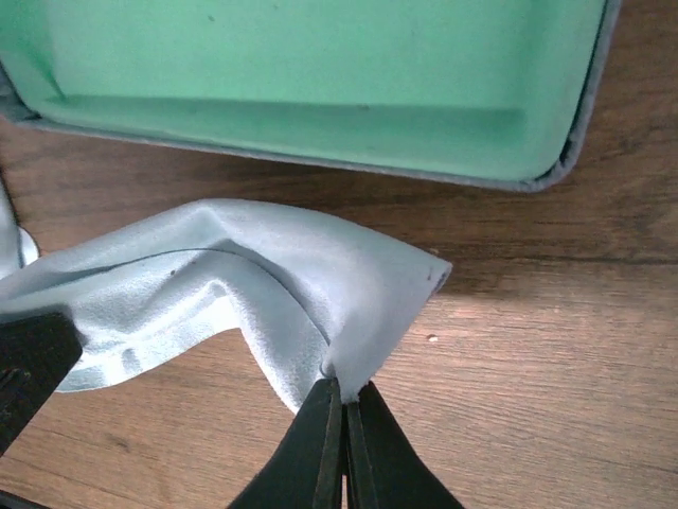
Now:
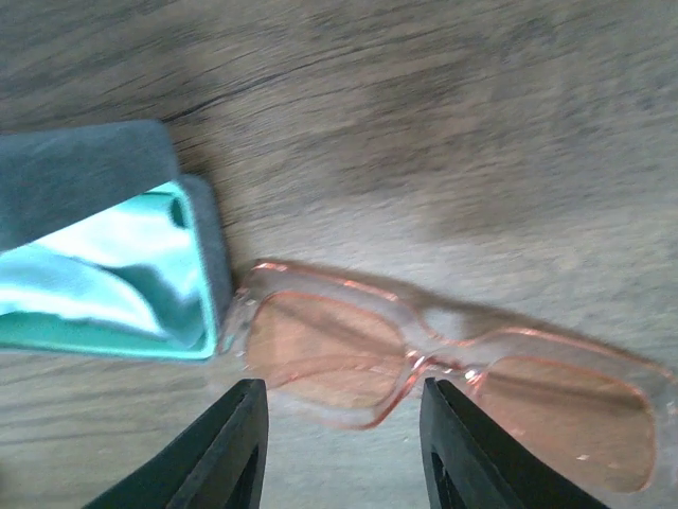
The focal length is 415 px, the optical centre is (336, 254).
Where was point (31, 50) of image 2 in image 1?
out of view
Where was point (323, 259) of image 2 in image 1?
out of view
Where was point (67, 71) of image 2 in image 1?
out of view
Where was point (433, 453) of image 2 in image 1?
on the gripper
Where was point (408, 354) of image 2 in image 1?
out of view
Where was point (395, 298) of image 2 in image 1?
out of view
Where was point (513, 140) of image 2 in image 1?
out of view
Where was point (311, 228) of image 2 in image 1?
out of view
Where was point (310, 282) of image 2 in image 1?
out of view
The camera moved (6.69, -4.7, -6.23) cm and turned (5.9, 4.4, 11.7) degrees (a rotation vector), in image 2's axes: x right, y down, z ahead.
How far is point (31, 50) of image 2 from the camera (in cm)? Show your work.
Same point in image 1: out of view, so can't triangulate
Depth by eye: about 14.0 cm
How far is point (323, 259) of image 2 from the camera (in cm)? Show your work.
Same point in image 1: out of view, so can't triangulate
Depth by eye: about 14.3 cm
